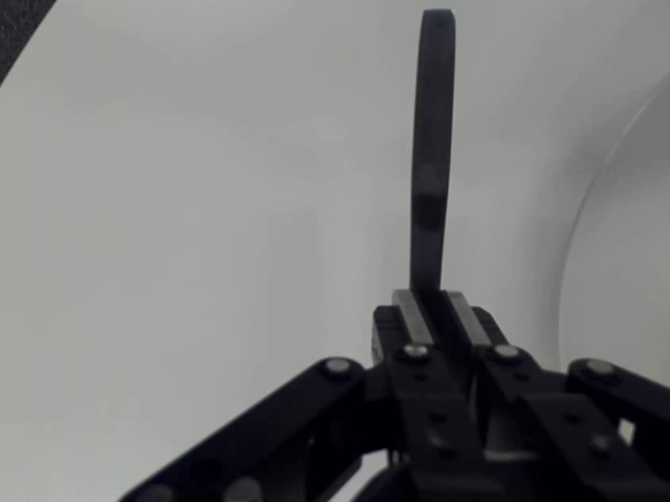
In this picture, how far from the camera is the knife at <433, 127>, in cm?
16.1 centimeters

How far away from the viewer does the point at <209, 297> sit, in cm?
26.5 centimeters

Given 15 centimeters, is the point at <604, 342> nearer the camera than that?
no

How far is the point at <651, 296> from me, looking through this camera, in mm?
191 millimeters

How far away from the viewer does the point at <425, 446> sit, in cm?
8.7 centimeters

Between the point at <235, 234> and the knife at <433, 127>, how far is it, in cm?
12.9 centimeters

